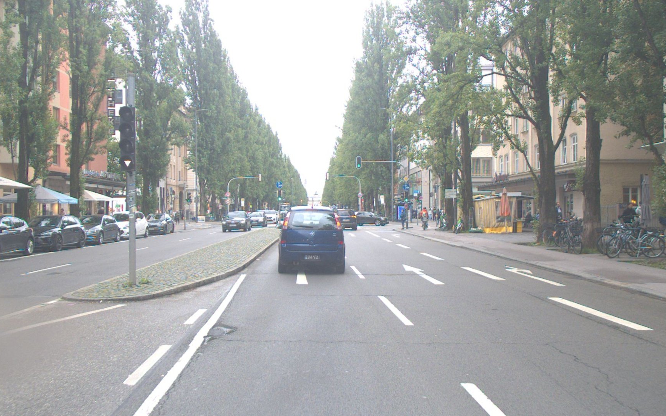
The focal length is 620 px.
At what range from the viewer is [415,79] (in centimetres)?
5099

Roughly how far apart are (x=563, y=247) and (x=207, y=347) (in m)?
19.8

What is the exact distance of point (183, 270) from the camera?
14.6 meters

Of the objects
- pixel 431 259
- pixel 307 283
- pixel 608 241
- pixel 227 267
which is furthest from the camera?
pixel 608 241

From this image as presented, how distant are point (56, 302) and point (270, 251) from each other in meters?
13.2

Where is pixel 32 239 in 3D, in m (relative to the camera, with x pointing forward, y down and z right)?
(23.17, 1.11, -11.25)

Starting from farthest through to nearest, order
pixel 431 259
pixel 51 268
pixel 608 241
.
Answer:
pixel 608 241 > pixel 431 259 > pixel 51 268

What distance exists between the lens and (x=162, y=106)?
62.3 metres

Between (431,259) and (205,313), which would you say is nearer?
(205,313)

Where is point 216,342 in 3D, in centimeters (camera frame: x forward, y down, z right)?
(727, 150, -136)

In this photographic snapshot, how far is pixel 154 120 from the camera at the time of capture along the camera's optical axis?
57.5 metres

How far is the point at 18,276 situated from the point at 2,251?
21.6 ft

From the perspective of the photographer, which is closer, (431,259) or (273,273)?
(273,273)

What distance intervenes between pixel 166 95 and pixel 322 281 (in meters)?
49.6

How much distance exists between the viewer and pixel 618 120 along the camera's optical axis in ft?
61.7

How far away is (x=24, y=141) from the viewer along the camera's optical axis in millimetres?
34314

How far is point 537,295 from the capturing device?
462 inches

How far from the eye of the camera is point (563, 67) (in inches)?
823

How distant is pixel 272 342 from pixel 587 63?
16.8m

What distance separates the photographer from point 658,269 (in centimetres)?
1612

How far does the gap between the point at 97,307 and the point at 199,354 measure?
12.0ft

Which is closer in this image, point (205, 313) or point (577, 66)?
point (205, 313)

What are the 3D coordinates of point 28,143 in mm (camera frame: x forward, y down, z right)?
(34490, -3405, -16929)
